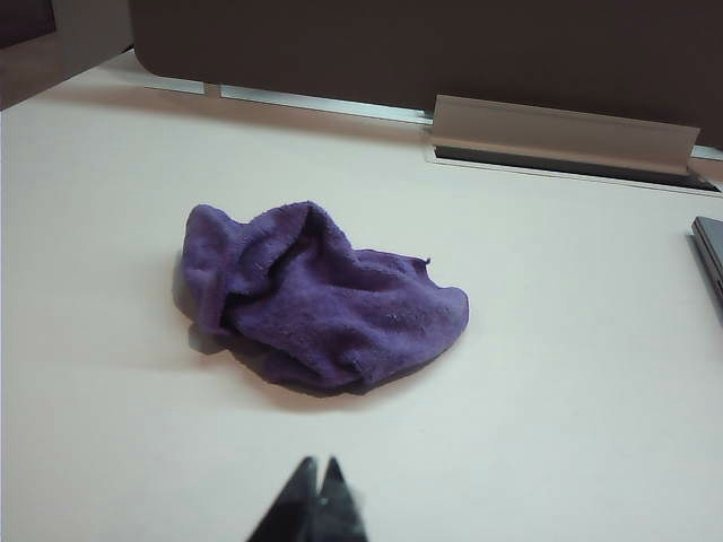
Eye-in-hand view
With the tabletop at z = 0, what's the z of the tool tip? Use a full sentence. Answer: The fingertips are 13.9 centimetres off the tabletop.
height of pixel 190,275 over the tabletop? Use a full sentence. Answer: Measured up from the tabletop, pixel 190,275 is at 2.9 centimetres.
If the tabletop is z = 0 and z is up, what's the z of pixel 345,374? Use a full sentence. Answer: Measured up from the tabletop, pixel 345,374 is at 1.7 centimetres.
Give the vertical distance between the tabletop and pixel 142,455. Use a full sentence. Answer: Measured up from the tabletop, pixel 142,455 is at 0.0 centimetres.
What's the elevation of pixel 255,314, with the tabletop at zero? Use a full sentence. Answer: Pixel 255,314 is 3.2 centimetres above the tabletop.
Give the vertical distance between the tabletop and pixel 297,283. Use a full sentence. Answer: Measured up from the tabletop, pixel 297,283 is at 5.0 centimetres.
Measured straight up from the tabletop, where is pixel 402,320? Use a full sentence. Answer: Pixel 402,320 is 3.3 centimetres above the tabletop.
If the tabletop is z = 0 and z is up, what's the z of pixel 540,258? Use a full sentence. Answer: Measured up from the tabletop, pixel 540,258 is at 0.0 centimetres.
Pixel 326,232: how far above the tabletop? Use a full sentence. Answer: Measured up from the tabletop, pixel 326,232 is at 6.4 centimetres.
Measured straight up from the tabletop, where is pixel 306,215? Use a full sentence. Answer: Measured up from the tabletop, pixel 306,215 is at 7.2 centimetres.
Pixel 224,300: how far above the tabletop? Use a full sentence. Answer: Relative to the tabletop, the height of pixel 224,300 is 3.5 centimetres.
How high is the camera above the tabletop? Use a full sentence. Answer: The camera is 22.3 centimetres above the tabletop.
